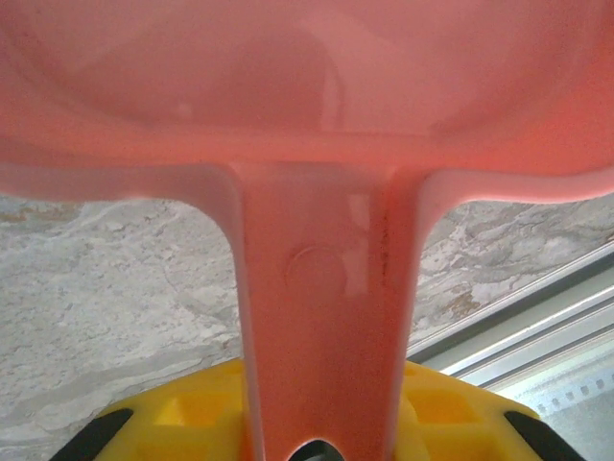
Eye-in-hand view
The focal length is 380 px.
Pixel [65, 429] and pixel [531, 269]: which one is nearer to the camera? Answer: Pixel [531, 269].
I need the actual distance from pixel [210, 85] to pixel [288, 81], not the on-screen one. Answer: 0.017 metres.
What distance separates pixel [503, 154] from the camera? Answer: 0.074 metres.
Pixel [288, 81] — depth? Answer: 0.081 metres.
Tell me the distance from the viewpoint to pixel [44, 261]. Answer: 0.140 metres.
